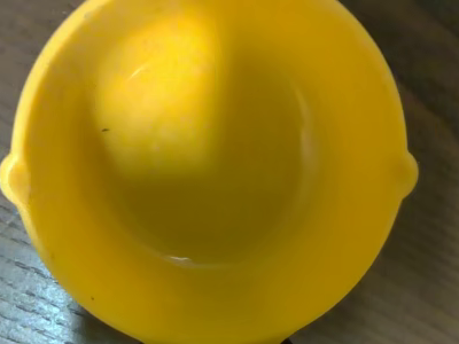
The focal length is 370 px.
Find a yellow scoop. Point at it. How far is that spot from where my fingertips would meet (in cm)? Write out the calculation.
Where the fingertips would meet: pixel (212, 338), depth ≈ 9.5 cm
Yellow scoop: pixel (208, 171), depth ≈ 8.8 cm
Forward = object depth − fingertip depth = 8.8 − 9.5 = -0.7 cm
Right of the fingertips ≈ -0.1 cm
Down from the fingertips ≈ -4.2 cm
Straight-line distance = √(forward² + right² + down²) = √((-0.7)² + (-0.1)² + (-4.2)²) = 4.3 cm
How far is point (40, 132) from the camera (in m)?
0.071
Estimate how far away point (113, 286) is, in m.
0.078
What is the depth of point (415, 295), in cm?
10.2
